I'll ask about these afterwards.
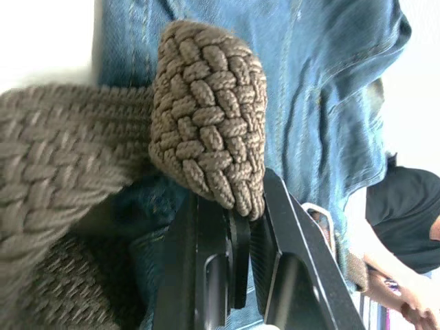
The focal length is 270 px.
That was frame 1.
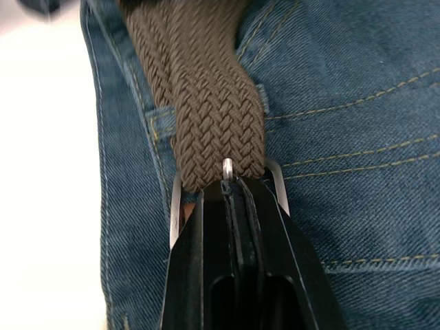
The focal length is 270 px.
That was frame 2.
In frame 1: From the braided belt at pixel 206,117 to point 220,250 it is 29 millimetres.
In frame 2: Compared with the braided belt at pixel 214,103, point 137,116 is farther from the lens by 28 millimetres.
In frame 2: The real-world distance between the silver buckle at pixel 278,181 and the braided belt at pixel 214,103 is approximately 35 millimetres.
